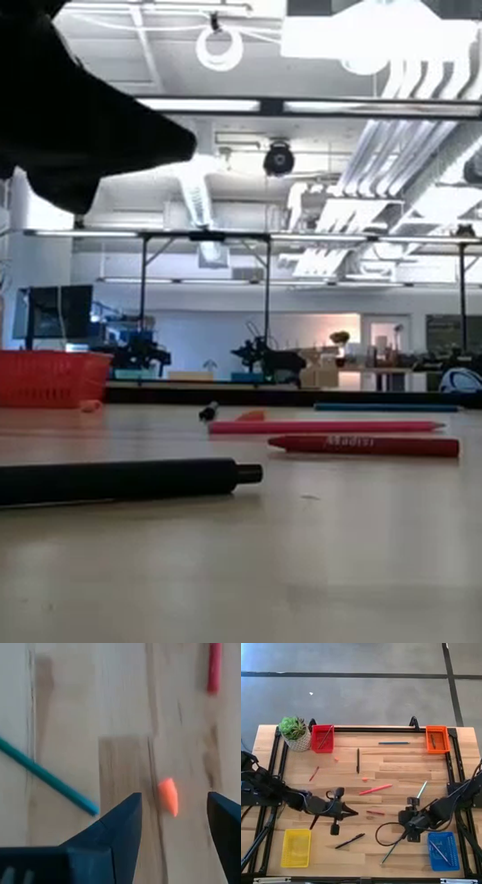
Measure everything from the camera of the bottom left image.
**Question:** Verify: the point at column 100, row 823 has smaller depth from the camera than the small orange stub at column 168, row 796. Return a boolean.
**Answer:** True

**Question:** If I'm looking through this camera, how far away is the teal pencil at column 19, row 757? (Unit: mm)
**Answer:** 164 mm.

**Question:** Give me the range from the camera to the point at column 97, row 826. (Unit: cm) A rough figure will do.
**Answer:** 7 cm.

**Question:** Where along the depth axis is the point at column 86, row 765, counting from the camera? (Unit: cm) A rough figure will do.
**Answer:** 16 cm.

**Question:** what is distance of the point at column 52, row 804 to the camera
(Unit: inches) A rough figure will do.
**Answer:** 6 in.

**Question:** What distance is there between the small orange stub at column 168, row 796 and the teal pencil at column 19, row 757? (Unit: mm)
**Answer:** 107 mm.

